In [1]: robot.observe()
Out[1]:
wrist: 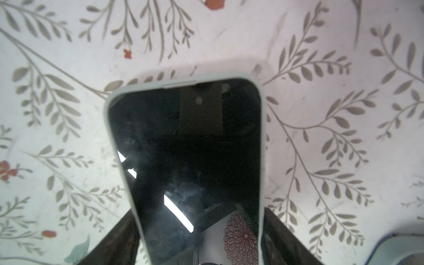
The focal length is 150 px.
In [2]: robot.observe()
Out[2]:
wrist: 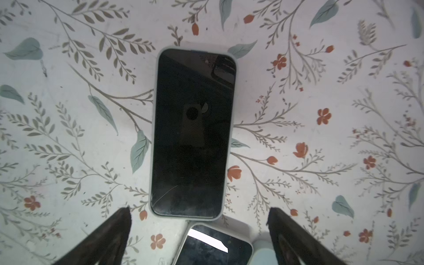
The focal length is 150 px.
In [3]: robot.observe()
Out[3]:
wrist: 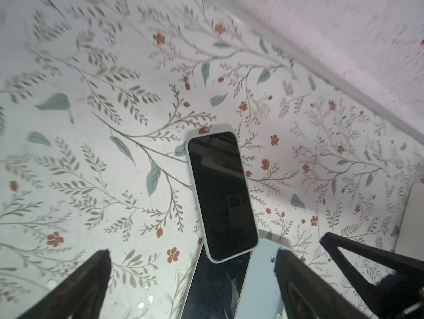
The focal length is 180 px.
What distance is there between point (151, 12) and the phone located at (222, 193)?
9.4 inches
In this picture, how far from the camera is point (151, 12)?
8.7 inches
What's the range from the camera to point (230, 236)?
9.4 inches
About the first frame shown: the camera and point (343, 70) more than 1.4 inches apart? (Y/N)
Y
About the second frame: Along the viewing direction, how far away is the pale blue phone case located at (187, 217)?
5.9 inches
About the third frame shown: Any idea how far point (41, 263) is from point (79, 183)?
3.2 inches
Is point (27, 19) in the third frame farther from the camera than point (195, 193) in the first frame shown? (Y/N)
Y
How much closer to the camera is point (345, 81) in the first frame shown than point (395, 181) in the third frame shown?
13.2 inches
